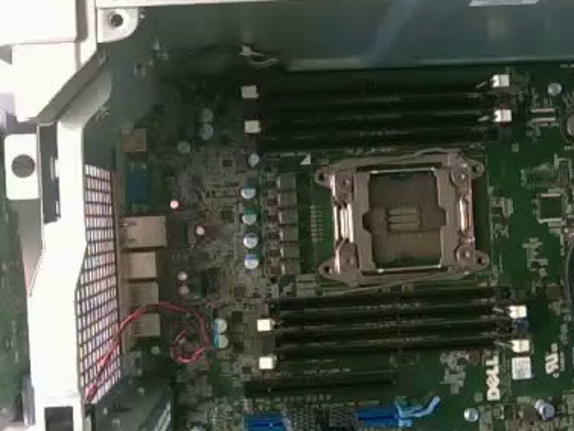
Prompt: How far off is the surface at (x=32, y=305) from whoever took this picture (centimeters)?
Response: 21.0 centimeters

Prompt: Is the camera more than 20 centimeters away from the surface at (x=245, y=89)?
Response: Yes

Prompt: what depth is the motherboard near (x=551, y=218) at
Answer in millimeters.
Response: 363 millimeters

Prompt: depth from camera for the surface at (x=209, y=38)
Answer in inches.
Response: 11.4 inches

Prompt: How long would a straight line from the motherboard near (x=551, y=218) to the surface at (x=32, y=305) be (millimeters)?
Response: 295 millimeters

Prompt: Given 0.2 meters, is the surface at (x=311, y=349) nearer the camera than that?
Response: No

